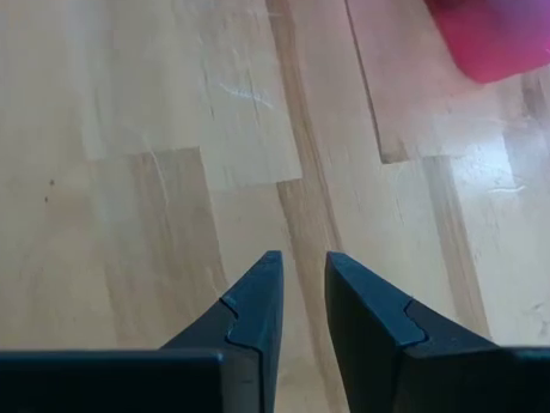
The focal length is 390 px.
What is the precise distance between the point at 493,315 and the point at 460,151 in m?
0.089

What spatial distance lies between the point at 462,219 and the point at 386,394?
0.534 feet

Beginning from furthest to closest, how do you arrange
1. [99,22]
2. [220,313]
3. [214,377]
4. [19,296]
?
[99,22] > [19,296] > [220,313] > [214,377]

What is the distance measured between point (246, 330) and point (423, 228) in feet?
0.512

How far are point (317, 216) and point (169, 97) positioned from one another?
8.2cm

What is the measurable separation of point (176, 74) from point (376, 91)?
99 mm

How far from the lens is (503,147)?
225mm

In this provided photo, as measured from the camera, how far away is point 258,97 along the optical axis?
6.87 inches

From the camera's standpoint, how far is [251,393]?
47 mm

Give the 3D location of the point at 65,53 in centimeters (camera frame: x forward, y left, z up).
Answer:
(14.9, 8.1, 5.9)

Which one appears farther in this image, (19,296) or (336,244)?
(336,244)

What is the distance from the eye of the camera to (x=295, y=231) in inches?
6.80

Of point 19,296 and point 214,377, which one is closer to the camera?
point 214,377

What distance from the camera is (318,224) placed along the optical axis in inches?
6.97

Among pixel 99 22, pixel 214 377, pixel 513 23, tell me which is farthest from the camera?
pixel 513 23

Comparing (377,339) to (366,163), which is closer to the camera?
(377,339)

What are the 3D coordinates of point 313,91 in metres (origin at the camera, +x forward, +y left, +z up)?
(0.185, -0.018, 0.054)

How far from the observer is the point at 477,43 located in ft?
0.661

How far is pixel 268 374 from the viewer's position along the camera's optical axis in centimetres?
6.6

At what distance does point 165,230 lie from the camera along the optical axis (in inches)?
6.05

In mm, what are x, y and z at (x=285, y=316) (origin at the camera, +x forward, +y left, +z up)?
(166, -4, -47)

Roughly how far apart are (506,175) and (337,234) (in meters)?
0.116

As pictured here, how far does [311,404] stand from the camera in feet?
0.543
